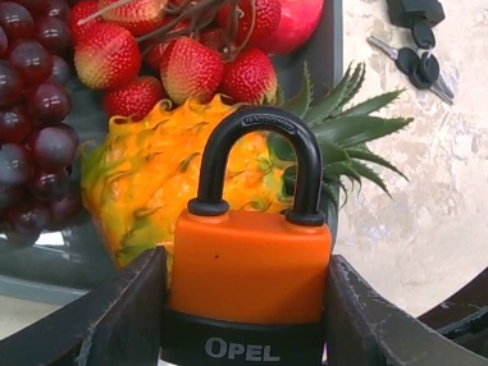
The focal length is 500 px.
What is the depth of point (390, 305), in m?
0.102
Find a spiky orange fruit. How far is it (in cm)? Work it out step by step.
Location: (108, 55)
Edges: (74, 56), (140, 56)
Span in the image = 140 - 74 = 66 px
Actual span: about 3.5 cm
Depth = focal length * actual span / span in the image = 500 * 3.5 / 66 = 26.5 cm
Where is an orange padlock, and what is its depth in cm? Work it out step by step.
Location: (245, 307)
Edges: (176, 235), (330, 247)
Span in the image = sqrt((330 - 176)^2 + (247 - 235)^2) = 154 px
Actual span: about 4.0 cm
Depth = focal length * actual span / span in the image = 500 * 4.0 / 154 = 13.0 cm
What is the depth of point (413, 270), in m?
0.426
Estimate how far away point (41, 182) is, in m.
0.246
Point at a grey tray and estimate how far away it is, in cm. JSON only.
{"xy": [51, 270], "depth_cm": 28.2}
